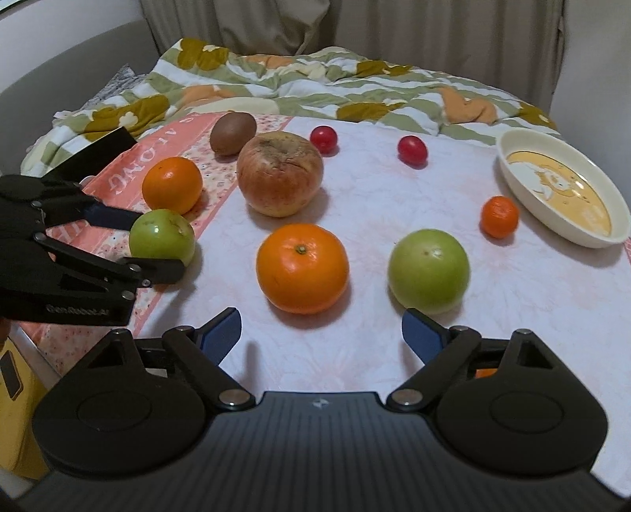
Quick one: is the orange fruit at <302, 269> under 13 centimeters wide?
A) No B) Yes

B)

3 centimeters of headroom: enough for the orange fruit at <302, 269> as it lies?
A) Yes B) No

B)

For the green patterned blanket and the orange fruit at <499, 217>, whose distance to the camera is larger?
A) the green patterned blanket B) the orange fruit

A)

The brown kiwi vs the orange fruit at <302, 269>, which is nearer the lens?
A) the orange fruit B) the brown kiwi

A)

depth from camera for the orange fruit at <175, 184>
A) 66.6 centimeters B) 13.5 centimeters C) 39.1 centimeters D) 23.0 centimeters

D)

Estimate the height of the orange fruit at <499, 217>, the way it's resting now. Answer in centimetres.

3.0 centimeters

